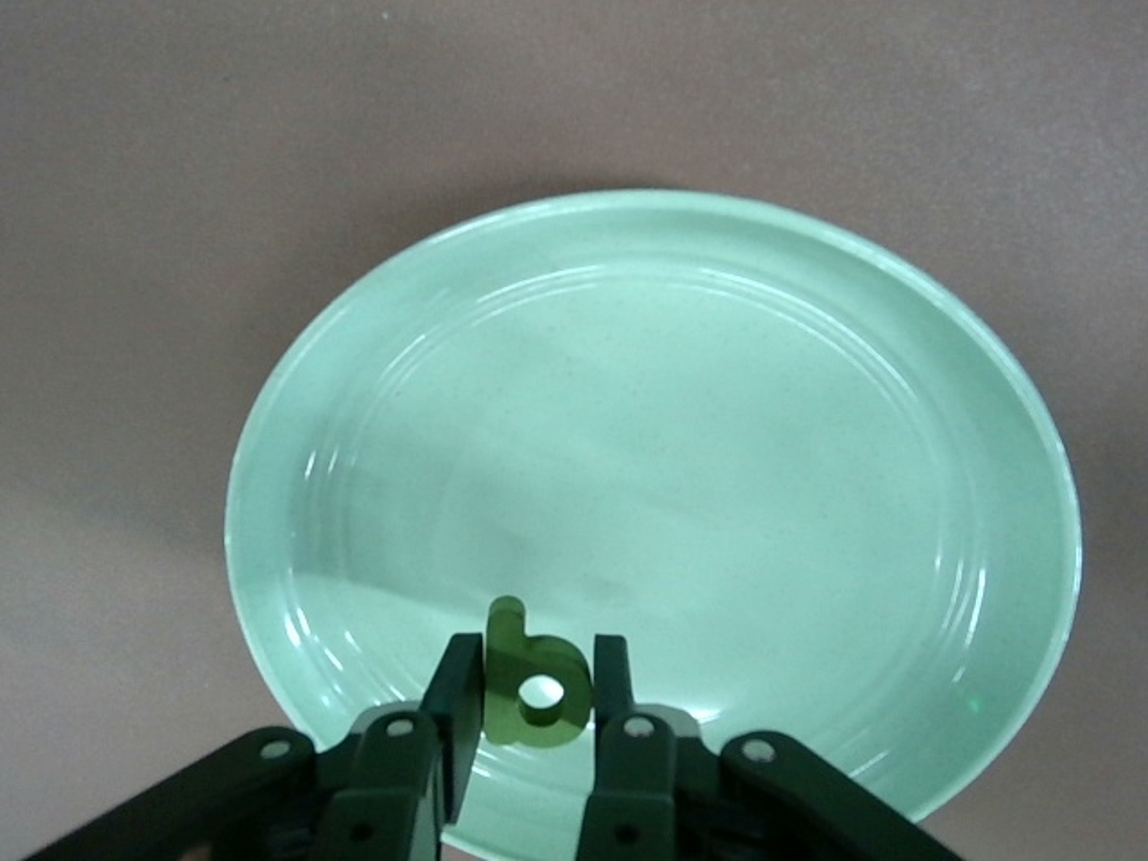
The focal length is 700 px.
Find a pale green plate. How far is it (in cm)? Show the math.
Pixel: (754, 397)
Edge pixels: (242, 435), (1080, 541)
Span in pixels = sqrt((1080 - 242)^2 + (541 - 435)^2) = 845 px
Actual span ≈ 17.9 cm
Distance = focal length * actual span / span in pixels = 700 * 17.9 / 845 = 14.8 cm
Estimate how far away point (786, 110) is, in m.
0.140
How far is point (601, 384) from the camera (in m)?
0.162
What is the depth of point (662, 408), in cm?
16.4
